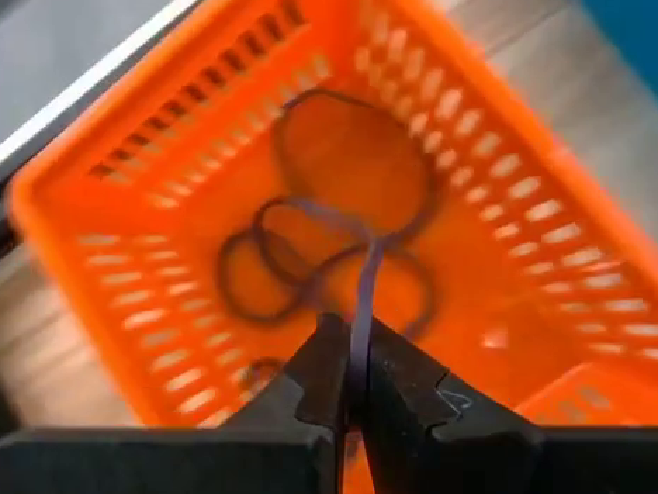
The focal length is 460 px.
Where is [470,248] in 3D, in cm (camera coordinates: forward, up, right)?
(14.9, 0.0, 4.5)

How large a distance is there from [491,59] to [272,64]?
7.4cm

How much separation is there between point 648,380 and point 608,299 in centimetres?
2.6

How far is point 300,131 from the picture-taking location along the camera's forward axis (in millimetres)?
160

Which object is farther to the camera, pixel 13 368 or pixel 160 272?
pixel 13 368

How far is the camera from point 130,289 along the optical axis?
0.13m

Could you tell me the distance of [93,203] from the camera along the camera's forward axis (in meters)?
0.13

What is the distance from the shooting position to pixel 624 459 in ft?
0.12

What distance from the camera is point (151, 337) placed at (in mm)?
125

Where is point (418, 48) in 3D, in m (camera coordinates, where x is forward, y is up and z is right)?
(0.110, 0.047, 0.021)

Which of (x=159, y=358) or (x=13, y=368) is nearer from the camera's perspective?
(x=159, y=358)

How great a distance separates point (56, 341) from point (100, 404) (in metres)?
0.03

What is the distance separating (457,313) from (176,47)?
0.11 metres

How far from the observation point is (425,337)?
0.493 ft

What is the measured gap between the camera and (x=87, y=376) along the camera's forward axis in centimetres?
17.3

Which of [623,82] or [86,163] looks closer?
[86,163]

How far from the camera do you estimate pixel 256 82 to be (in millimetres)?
139

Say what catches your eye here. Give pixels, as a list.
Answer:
- thin dark rubber band [366, 285]
